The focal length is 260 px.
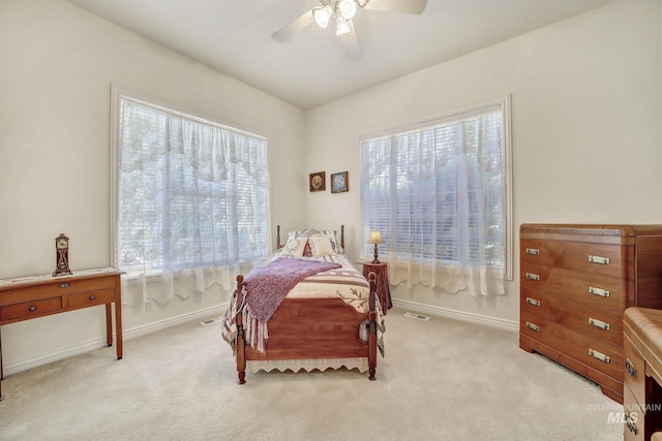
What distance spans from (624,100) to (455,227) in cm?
172

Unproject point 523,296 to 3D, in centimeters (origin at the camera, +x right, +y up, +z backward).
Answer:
(172, -68, -236)

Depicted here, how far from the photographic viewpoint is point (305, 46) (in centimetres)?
285

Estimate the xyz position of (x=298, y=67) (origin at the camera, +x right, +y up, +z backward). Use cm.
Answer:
(-40, 188, -325)

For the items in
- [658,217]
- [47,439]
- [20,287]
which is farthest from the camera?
[658,217]

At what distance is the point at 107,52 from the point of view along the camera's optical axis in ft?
8.08

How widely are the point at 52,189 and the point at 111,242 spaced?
0.60 meters

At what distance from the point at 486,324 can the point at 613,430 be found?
1483 millimetres

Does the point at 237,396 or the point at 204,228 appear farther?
the point at 204,228

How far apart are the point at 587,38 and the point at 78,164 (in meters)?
4.66

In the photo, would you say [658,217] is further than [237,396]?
Yes

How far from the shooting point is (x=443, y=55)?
3.02 m

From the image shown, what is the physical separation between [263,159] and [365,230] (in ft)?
5.95

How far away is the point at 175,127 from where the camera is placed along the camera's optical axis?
2.92m

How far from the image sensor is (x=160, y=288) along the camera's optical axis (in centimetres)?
281

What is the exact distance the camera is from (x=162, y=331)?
9.17 ft

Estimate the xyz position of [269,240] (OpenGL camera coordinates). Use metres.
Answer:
(-0.91, -0.29, -3.90)

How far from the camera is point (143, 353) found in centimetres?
232

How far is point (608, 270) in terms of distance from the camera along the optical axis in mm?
1736

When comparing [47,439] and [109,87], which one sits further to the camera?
[109,87]

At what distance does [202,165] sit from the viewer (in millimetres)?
3117

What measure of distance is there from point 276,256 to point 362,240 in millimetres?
1290

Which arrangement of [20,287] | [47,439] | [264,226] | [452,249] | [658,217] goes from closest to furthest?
[47,439] → [20,287] → [658,217] → [452,249] → [264,226]
